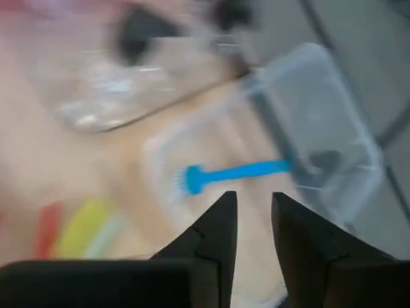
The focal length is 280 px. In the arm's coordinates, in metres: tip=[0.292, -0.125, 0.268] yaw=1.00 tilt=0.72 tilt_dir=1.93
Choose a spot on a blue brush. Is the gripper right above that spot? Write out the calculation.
Blue brush: pixel (232, 174)
Going straight down, the gripper lands at: (132, 208)
Offset right in the picture ≈ 0.137 m
Offset up in the picture ≈ 0.051 m
Picture right, in the arm's axes = (cos(yaw), sin(yaw)) = (cos(1.00), sin(1.00)) = (0.540, 0.841)
Picture up, in the arm's axes = (-sin(yaw), cos(yaw)) = (-0.841, 0.540)
Move = offset right · picture right + offset up · picture up = 0.137 · (0.540, 0.841) + 0.051 · (-0.841, 0.540) = (0.031, 0.143) m
Target = tip + move = (0.292, -0.125) + (0.031, 0.143) = (0.323, 0.018) m
Length of the move = √(0.031² + 0.143²) = 0.146 m
Lined up (within 0.02 m)? 0.146 ≥ 0.02, so no
